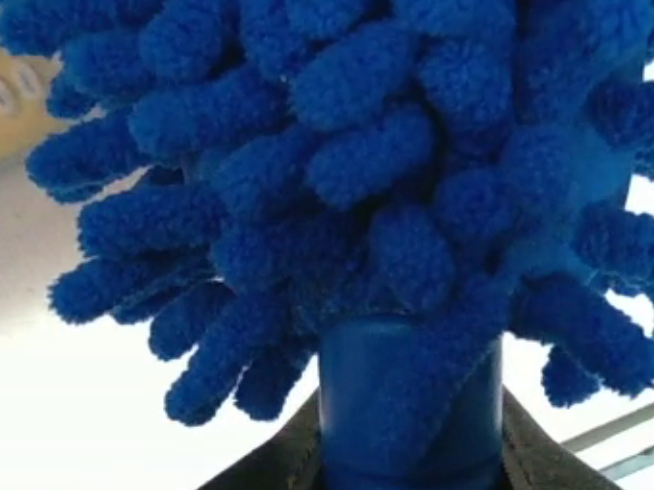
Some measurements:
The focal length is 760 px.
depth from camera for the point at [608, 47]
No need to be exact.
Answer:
8 cm
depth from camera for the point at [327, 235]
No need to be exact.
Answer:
9 cm
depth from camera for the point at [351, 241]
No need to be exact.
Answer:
9 cm
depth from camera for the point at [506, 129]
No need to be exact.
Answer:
8 cm
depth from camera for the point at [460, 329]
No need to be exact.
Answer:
8 cm
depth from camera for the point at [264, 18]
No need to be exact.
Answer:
9 cm
